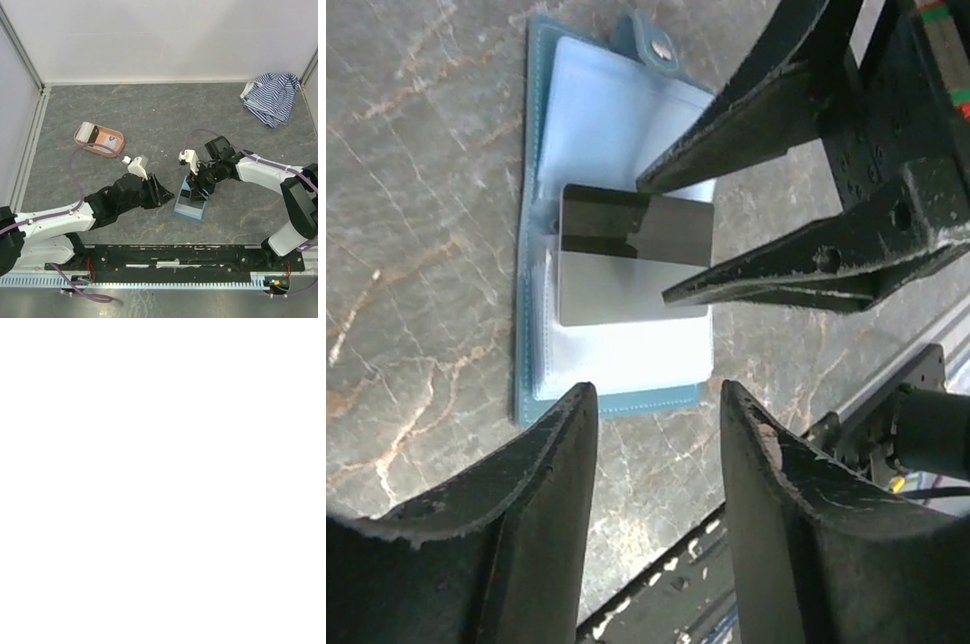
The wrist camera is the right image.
please estimate depth for the card at (622, 275)
Tell me briefly.
Answer: Depth: 0.241 meters.
please estimate depth for pixel (609, 57)
Tell me briefly.
Answer: Depth: 0.238 meters.
please estimate depth for pixel (434, 454)
Tell me briefly.
Answer: Depth: 0.207 meters.
please estimate depth for pixel (405, 34)
Tell me briefly.
Answer: Depth: 0.192 meters.
please estimate depth for pixel (575, 189)
Tell me briefly.
Answer: Depth: 0.228 meters.
please estimate depth for pixel (690, 212)
Tell me briefly.
Answer: Depth: 0.266 meters.
Which is closer: pixel (871, 415), pixel (696, 97)? Tell me briefly.
Answer: Pixel (696, 97) is nearer.
